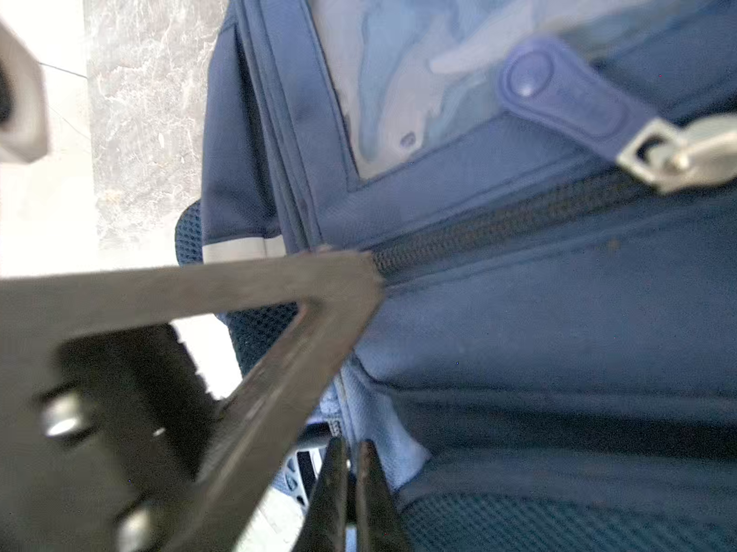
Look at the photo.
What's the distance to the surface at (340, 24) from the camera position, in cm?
Roughly 11.0 cm from the viewpoint.
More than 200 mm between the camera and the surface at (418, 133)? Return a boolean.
false
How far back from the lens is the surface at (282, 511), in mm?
Close to 215 mm.
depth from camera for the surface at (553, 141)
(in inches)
It's roughly 2.7 in from the lens.
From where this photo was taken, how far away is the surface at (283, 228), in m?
Roughly 0.118 m from the viewpoint.
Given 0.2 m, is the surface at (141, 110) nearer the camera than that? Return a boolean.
false
